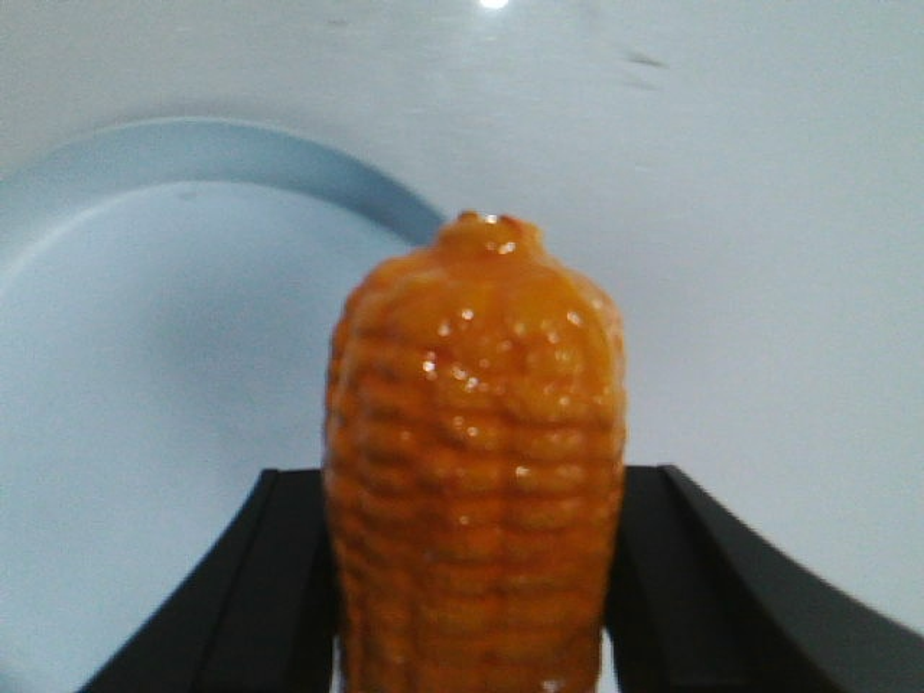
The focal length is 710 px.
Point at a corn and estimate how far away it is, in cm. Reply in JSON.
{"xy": [477, 425], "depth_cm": 8.3}
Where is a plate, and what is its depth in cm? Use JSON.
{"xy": [184, 259], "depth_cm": 19.5}
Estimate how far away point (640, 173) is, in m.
0.21
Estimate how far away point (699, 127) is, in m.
0.21
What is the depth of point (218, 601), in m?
0.08
